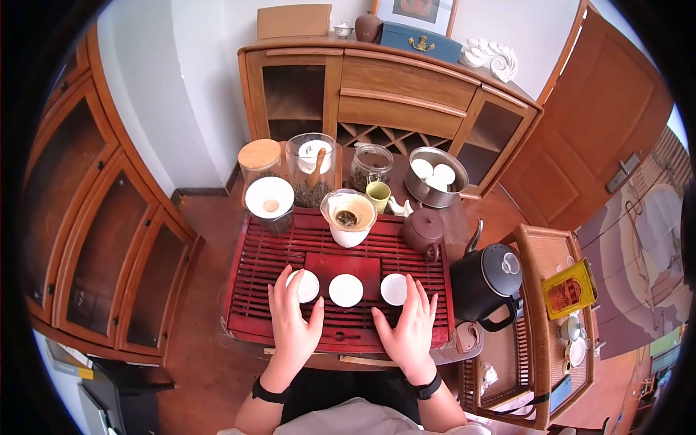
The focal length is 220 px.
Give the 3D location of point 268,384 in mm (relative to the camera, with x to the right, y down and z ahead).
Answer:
(-142, 237, 273)

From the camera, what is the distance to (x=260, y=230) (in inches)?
16.73

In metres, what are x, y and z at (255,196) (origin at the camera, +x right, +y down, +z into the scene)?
(-0.178, -0.067, 0.355)

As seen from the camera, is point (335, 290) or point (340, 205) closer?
point (335, 290)

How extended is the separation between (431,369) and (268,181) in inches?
16.86

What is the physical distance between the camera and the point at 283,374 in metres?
0.28

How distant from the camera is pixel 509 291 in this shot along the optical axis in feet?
1.04

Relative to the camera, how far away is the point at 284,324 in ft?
0.95

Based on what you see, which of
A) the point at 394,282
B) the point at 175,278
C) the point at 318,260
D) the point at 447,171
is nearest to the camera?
the point at 394,282

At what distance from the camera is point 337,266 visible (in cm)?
40.3

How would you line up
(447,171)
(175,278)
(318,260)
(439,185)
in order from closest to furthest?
(318,260) < (439,185) < (447,171) < (175,278)

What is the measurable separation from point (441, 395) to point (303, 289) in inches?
11.59

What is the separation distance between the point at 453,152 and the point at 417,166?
63.0 centimetres

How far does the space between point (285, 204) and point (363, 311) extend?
0.23m

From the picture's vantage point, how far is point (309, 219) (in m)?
0.46

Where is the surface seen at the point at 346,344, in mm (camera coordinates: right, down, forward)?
(-20, 183, 340)

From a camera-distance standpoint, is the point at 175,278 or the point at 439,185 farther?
the point at 175,278

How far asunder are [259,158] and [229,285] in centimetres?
26.9

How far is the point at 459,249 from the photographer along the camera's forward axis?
520 millimetres

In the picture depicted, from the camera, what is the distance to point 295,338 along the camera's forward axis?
28.6cm

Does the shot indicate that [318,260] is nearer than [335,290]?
No

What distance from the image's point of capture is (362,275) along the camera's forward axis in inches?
15.59

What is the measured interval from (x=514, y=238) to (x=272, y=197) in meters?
0.75
